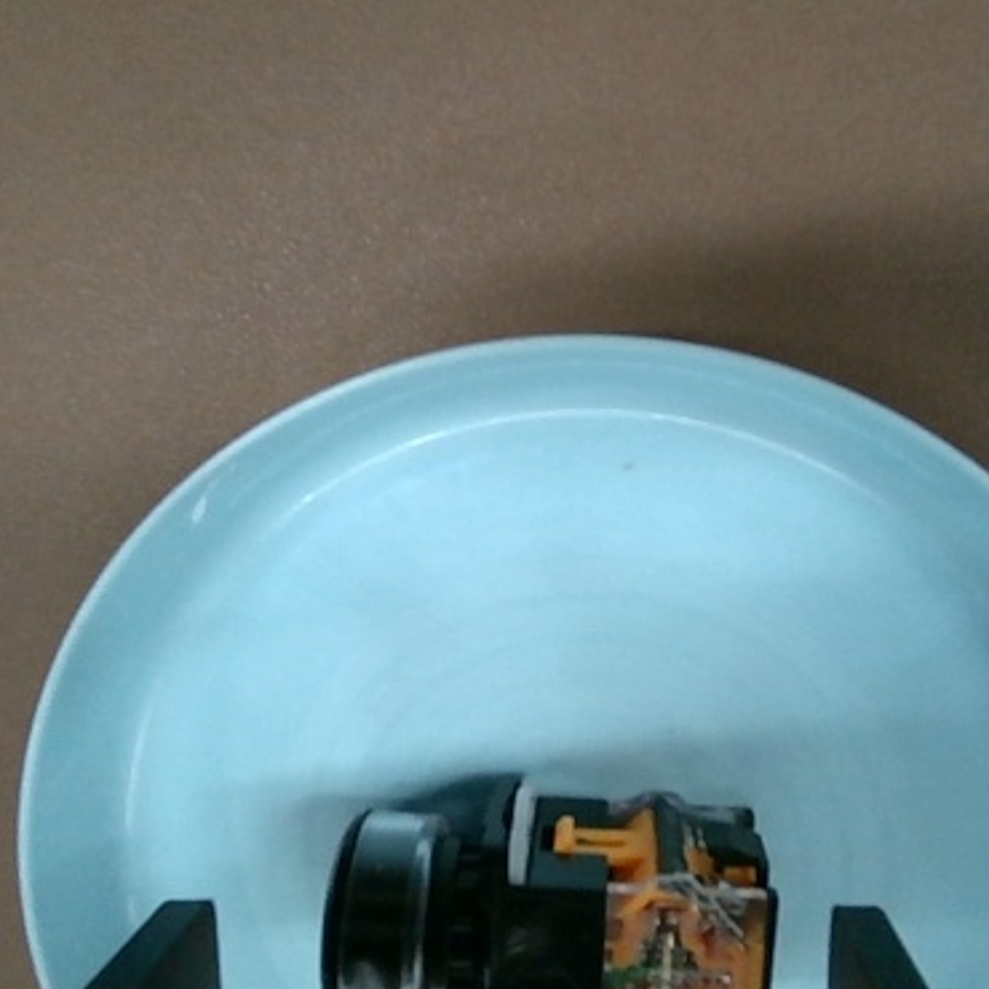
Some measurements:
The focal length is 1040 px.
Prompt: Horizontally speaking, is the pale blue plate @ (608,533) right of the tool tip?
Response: yes

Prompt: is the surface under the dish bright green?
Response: no, it's brown

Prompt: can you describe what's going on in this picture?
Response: a light blue round plate sits on a plain brown surface, with part of it cut off by the frame. on it lies a black device with an orange and clear section at one end, which looks like some kind of electrical switch. the dark tips of a gripper poke in at the bottom corners.

